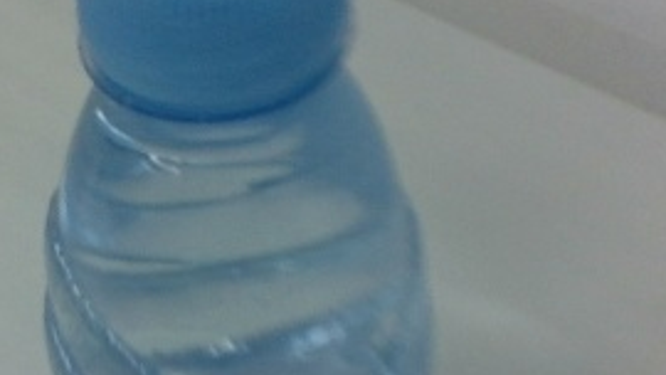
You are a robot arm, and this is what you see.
Please tell me whether pixel 647,373 or pixel 472,40 is farther from the camera.
[1] pixel 647,373
[2] pixel 472,40
Answer:
2
camera to pixel 583,220 distance pls
[1] 31.6 cm
[2] 14.6 cm
Answer:
1
Need the farther of pixel 487,151 and pixel 25,356 from the camera.
[1] pixel 487,151
[2] pixel 25,356
Answer:
1
How far is pixel 583,8 from me, looking through this camera?
[1] 80.2 cm
[2] 19.3 cm
[3] 39.4 cm
Answer:
3
Find the depth of pixel 649,368.
[1] 14.4 cm
[2] 28.1 cm
Answer:
2
Distance of pixel 487,151 relative to pixel 583,8?
[1] 4.4 cm
[2] 8.5 cm
Answer:
2
